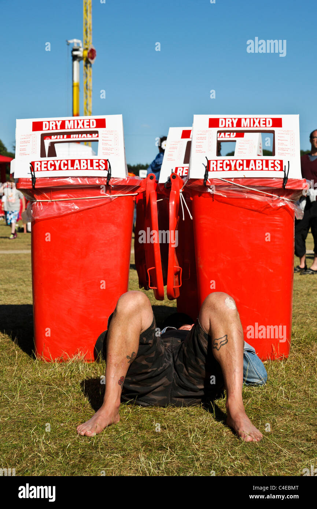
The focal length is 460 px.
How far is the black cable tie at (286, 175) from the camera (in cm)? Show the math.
Endpoints: (287, 161), (284, 189)
Physical span ≈ 17.9 cm
Span in the image = √((287 − 284)² + (189 − 161)²) = 28 px
Depth = focal length × physical span / span in the image = 460 × 17.9 / 28 = 294.1 cm
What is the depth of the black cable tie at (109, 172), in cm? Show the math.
Endpoints: (108, 159), (107, 185)
Physical span ≈ 17.4 cm
Span in the image = √((108 − 107)² + (185 − 159)²) = 26 px
Depth = focal length × physical span / span in the image = 460 × 17.4 / 26 = 307.8 cm
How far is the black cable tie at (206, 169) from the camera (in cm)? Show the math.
Endpoints: (205, 157), (206, 186)
Physical span ≈ 18.5 cm
Span in the image = √((206 − 205)² + (186 − 157)²) = 29 px
Depth = focal length × physical span / span in the image = 460 × 18.5 / 29 = 293.4 cm
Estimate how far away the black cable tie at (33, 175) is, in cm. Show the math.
Endpoints: (31, 162), (34, 188)
Physical span ≈ 17.1 cm
Span in the image = √((34 − 31)² + (188 − 162)²) = 26 px
Depth = focal length × physical span / span in the image = 460 × 17.1 / 26 = 302.5 cm
